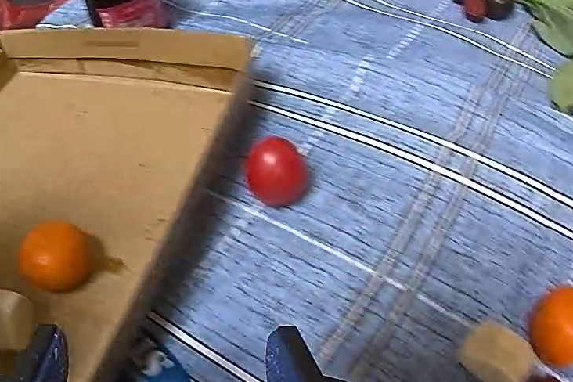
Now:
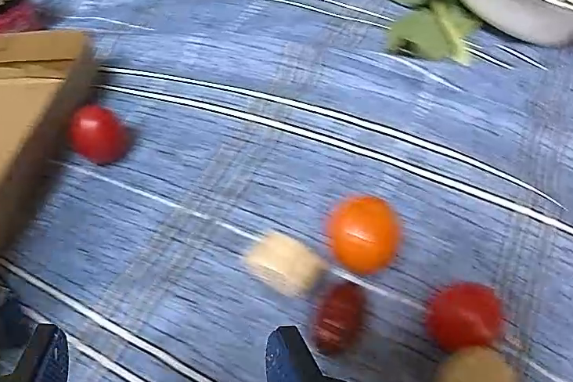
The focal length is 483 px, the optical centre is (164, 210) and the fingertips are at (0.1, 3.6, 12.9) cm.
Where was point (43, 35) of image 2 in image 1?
[189, 34]
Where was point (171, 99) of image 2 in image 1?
[343, 133]
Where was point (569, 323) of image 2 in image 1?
out of view
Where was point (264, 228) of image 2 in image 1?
[463, 305]
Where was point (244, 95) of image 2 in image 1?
[425, 139]
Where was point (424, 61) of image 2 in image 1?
out of view
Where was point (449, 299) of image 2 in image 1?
out of view
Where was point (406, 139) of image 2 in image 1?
out of view
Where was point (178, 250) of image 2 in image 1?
[375, 324]
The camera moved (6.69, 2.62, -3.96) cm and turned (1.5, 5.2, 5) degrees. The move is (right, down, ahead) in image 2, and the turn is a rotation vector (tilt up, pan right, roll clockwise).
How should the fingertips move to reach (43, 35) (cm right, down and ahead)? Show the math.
Match in image 1: (189, 34)
Lens distortion: too large to triangulate
Depth by eye ≈ 31.7 cm
Right of the camera ≈ -8.5 cm
Down from the camera ≈ -12.3 cm
From the fingertips = (right, down, depth) − fingertips = (-8.5, -12.3, 31.7) − (0.1, 3.6, 12.9) = (-8.6, -15.9, 18.8) cm
Between the fingers? no
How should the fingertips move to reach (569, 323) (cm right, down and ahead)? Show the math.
Match in image 1: out of view, so can't triangulate
Depth by eye ≈ 14.9 cm
Right of the camera ≈ 17.5 cm
Down from the camera ≈ 4.9 cm
From the fingertips = (right, down, depth) − fingertips = (17.5, 4.9, 14.9) − (0.1, 3.6, 12.9) = (17.4, 1.3, 2.0) cm
Between the fingers? no
